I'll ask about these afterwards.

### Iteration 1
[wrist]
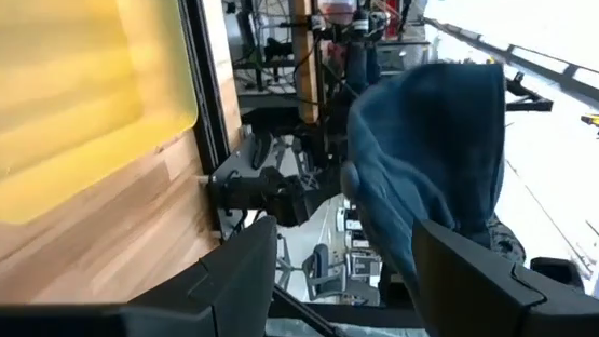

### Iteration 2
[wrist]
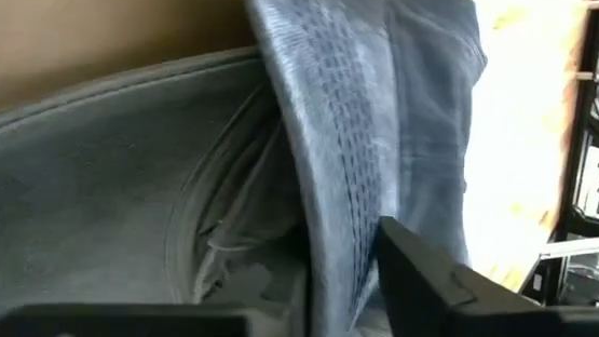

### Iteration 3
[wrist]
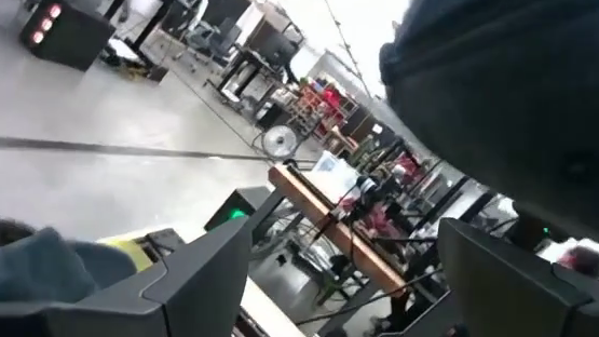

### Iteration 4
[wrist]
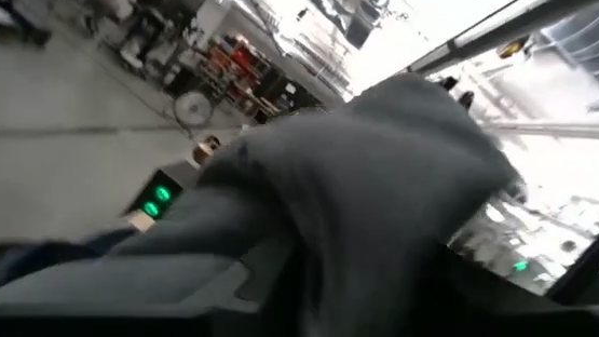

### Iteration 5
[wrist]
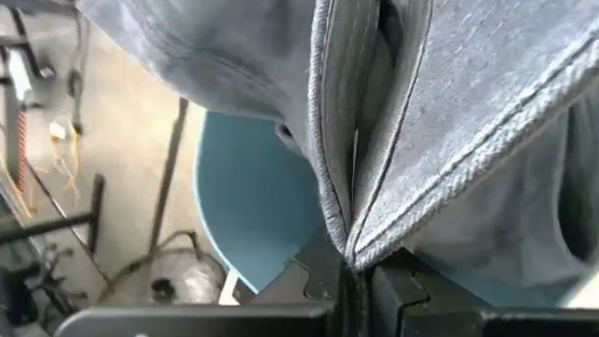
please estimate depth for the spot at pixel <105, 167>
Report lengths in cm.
around 258.6cm
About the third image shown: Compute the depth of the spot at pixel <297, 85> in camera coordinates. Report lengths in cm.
around 542.1cm
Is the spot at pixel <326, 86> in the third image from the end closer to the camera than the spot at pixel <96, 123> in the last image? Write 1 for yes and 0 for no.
0
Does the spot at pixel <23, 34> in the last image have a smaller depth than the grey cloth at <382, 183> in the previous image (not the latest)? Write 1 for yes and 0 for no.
0
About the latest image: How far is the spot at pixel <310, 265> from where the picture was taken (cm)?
around 7.2cm
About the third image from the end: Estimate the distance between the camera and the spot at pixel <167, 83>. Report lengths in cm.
around 483.0cm
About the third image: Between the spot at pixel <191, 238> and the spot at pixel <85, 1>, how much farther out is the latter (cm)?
around 249.8cm
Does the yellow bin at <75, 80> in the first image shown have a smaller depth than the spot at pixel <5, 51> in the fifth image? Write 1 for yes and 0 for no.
1
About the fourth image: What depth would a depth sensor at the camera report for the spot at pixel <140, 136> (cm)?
around 390.7cm
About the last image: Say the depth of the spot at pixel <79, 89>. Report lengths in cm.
around 264.5cm
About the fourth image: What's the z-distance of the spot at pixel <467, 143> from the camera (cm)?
around 9.2cm
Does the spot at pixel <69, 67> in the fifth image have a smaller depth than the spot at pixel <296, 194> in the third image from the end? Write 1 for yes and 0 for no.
0
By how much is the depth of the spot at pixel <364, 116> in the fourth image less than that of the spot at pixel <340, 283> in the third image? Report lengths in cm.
266.4cm
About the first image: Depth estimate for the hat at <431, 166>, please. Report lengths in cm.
around 19.7cm
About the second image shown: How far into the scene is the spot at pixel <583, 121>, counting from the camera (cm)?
around 59.6cm
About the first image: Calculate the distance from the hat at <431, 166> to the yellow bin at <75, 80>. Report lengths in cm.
around 33.6cm
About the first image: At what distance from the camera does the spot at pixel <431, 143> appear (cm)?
around 19.8cm
